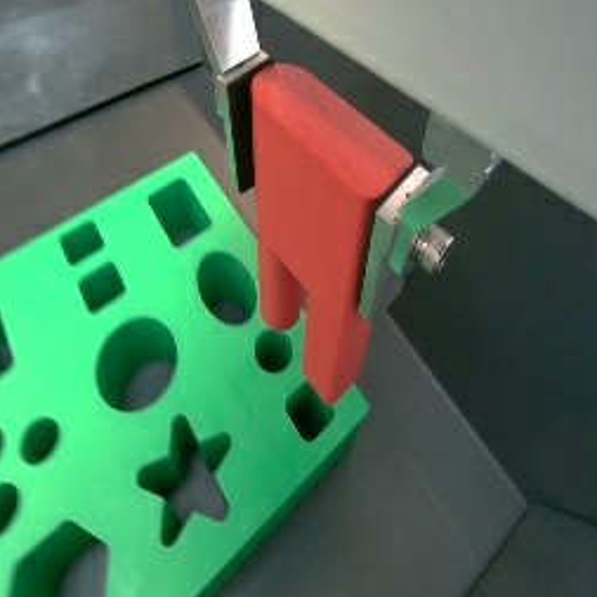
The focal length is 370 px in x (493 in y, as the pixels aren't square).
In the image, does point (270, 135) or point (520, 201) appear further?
point (520, 201)

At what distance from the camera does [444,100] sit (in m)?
0.073

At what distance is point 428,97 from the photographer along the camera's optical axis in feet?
0.248

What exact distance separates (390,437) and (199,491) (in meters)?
0.145

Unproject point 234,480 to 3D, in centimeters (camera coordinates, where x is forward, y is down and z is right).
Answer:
(21.6, 8.1, -3.8)

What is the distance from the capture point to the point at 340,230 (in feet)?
0.394

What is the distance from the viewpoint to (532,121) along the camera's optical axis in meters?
0.064

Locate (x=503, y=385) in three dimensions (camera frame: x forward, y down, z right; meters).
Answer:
(0.267, 0.048, 0.149)

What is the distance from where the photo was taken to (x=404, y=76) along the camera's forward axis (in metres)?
0.077

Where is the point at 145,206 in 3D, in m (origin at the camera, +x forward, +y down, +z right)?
(0.300, -0.057, -0.126)

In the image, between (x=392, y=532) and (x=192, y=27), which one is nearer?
(x=392, y=532)

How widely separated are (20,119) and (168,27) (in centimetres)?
18.4

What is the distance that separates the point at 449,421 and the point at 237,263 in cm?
19.4

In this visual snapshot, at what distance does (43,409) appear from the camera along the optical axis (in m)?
0.225

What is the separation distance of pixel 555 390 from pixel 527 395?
1.8 cm

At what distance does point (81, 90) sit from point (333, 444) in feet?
1.319

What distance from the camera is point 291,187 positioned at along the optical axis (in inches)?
5.22

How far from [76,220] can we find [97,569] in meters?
0.192

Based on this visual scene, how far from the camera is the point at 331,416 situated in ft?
0.811

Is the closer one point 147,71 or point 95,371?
point 95,371

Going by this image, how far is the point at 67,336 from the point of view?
24.6 centimetres

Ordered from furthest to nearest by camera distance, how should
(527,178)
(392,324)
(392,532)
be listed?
(392,324) → (392,532) → (527,178)

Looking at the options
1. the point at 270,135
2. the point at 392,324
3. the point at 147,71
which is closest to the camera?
the point at 270,135
